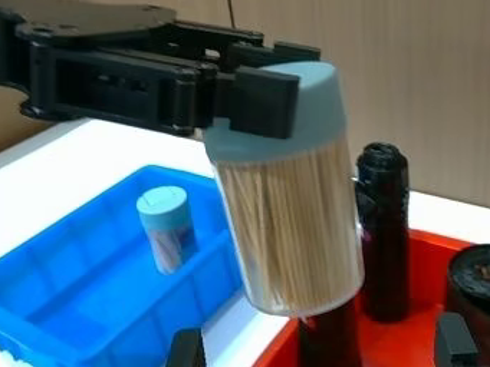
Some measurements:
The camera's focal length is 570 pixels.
[request] Report the depth value at the black cylinder at (381, 164).
[reply] Maybe 43.0 cm.
[request] Quick one: is the lid at (163, 210) under 10 cm wide?
[reply] yes
[request] what's the real distance the lid at (163, 210) to the black cylinder at (381, 164)
[reply] Estimated: 22.4 cm.
